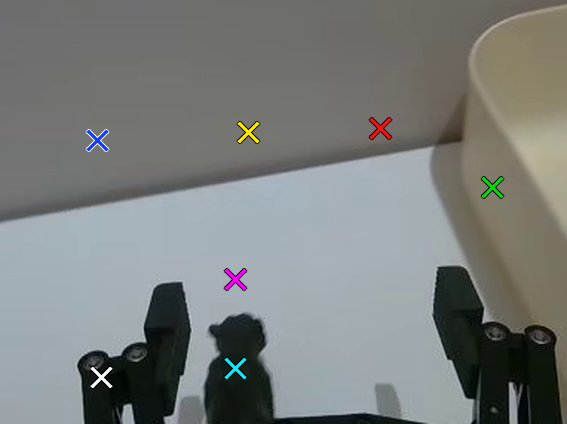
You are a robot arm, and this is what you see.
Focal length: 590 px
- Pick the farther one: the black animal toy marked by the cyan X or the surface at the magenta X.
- the surface at the magenta X
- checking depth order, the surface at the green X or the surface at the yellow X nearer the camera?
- the surface at the green X
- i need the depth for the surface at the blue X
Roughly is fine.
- 0.30 m
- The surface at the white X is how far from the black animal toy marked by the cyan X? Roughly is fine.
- 0.06 m
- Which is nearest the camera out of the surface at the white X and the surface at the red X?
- the surface at the white X
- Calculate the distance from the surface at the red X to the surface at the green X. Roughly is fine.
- 0.08 m
